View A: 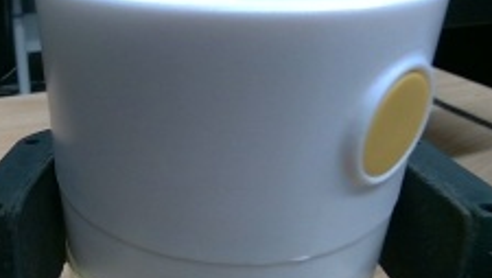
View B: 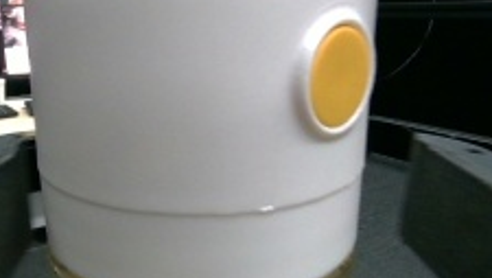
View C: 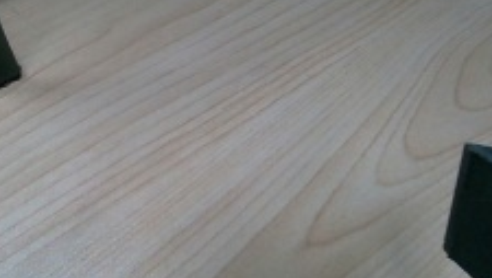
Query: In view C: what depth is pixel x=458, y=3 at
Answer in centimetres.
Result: 22.1
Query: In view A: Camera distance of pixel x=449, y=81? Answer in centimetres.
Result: 52.5
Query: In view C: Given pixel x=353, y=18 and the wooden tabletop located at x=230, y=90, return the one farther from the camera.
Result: pixel x=353, y=18
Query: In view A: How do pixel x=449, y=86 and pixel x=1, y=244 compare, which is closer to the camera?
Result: pixel x=1, y=244
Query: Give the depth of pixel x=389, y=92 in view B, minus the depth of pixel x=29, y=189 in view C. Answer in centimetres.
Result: 112.2
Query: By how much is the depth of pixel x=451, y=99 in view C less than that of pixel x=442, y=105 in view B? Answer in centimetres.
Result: 99.2
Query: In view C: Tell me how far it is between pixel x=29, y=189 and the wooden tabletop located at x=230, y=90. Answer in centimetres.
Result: 8.2
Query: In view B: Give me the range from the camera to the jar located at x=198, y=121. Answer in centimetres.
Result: 6.1
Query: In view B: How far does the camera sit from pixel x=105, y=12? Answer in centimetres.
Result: 5.9
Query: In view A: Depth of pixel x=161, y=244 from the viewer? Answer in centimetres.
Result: 5.7
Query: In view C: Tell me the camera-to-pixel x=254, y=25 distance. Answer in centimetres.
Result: 21.2
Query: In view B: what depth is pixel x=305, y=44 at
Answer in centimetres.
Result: 6.3
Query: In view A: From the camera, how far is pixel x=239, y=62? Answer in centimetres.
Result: 4.7
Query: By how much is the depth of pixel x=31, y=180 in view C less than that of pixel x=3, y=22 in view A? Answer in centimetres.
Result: 131.4
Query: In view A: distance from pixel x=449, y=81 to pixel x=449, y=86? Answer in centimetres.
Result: 1.7
